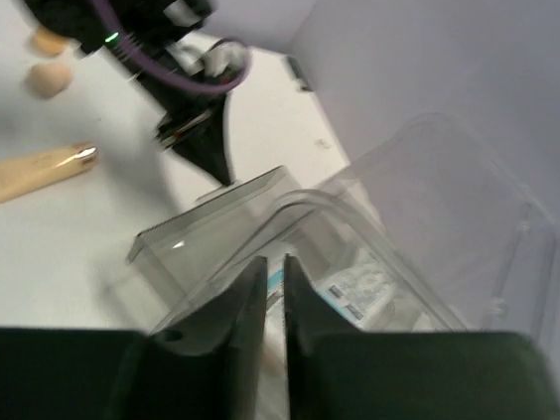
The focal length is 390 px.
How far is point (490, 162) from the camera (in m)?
0.62
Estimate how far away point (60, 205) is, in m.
0.46
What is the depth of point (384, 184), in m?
0.78
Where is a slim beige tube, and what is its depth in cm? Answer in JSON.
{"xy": [6, 181], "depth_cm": 41.9}
